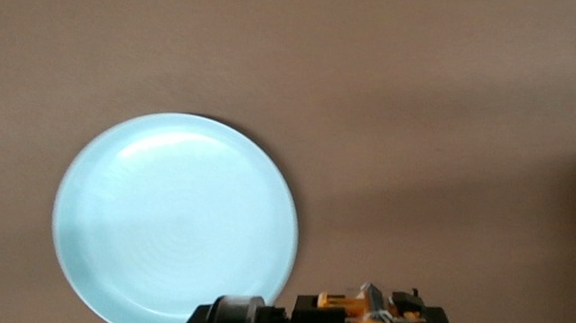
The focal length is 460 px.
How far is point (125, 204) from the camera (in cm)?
36.3
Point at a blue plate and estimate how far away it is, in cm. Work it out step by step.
Pixel: (174, 218)
Edges: (60, 264), (284, 179)
Apparent size = sqrt((284 - 60)**2 + (264 - 179)**2) = 240 px
Physical size ~ 18.5 cm
Depth = focal length * physical size / apparent size = 460 * 18.5 / 240 = 35.5 cm
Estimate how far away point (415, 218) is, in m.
0.393
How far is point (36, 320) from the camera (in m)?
0.374
